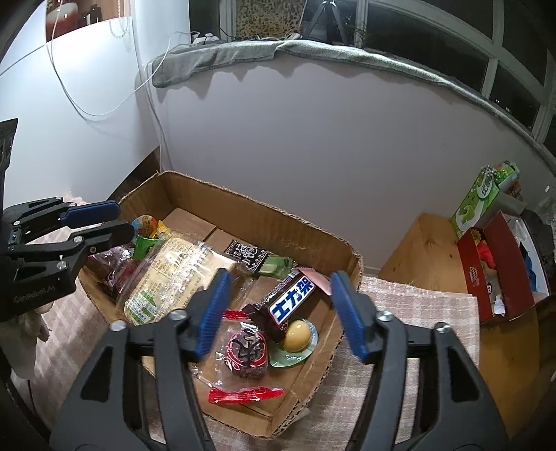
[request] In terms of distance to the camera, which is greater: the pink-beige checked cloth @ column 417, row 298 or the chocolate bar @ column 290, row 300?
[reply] the pink-beige checked cloth
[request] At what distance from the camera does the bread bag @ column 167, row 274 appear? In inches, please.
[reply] 6.7 inches
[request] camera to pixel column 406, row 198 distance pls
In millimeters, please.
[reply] 600 millimeters
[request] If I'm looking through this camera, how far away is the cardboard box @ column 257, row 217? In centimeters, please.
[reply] 21.4 centimeters
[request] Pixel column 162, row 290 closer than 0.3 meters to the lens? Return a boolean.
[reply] true
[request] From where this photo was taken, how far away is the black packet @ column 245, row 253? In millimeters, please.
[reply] 222 millimeters
